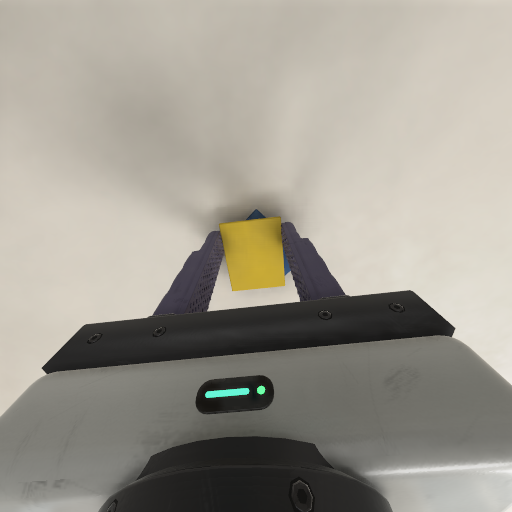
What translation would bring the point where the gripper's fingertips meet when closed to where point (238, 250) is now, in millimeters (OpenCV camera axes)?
(-14, 13, 3)

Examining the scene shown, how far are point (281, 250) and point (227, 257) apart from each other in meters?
0.056

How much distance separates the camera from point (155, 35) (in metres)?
0.154

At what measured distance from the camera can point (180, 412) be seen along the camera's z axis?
48 mm

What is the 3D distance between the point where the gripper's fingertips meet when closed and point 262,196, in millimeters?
43

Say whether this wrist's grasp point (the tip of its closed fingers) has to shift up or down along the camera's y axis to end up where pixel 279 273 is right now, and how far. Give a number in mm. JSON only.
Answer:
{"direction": "down", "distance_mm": 37}

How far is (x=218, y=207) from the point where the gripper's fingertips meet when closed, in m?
0.047

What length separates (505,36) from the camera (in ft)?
0.514

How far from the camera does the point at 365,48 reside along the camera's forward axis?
6.25 inches

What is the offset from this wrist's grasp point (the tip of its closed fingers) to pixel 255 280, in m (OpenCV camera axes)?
(0.004, 0.045, 0.019)

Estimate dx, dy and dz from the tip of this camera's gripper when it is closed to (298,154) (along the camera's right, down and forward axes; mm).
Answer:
(43, -75, -16)

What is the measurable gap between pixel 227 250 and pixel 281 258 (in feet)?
0.184

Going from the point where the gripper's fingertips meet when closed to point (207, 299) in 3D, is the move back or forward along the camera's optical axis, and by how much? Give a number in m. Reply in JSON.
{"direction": "back", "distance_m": 0.071}

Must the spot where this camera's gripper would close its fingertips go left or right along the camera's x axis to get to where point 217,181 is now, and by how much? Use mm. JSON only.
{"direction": "left", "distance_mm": 33}

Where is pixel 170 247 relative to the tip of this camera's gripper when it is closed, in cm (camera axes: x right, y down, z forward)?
(-9.2, 0.9, 2.4)

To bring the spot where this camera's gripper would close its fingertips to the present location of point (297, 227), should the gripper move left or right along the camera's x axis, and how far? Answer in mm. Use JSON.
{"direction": "right", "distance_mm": 49}

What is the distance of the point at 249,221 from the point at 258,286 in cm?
7.5

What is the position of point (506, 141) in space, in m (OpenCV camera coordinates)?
(0.228, -0.104, 0.188)

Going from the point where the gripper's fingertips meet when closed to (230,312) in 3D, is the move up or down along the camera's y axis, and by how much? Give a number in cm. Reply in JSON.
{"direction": "down", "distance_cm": 4.0}

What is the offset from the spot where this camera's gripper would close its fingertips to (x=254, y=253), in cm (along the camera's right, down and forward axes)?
(0.3, 1.6, 0.4)
